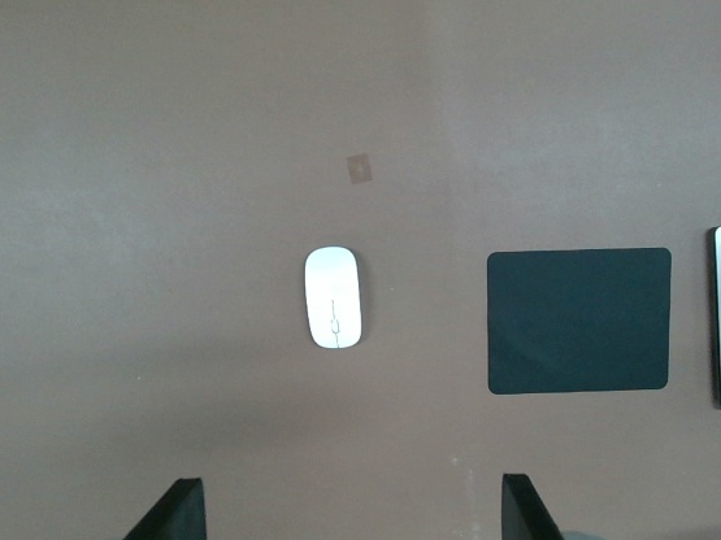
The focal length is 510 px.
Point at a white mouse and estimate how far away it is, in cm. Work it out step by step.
Position in the image: (333, 286)
Edge pixels: (329, 246), (336, 347)
Size in pixels = sqrt((336 - 329)**2 + (347 - 246)**2) = 101 px
Physical size ~ 11.2 cm
Distance from the camera = focal length * physical size / size in pixels = 510 * 11.2 / 101 = 56.6 cm
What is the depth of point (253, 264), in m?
0.56
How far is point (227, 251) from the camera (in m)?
0.56
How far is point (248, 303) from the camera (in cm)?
56.4
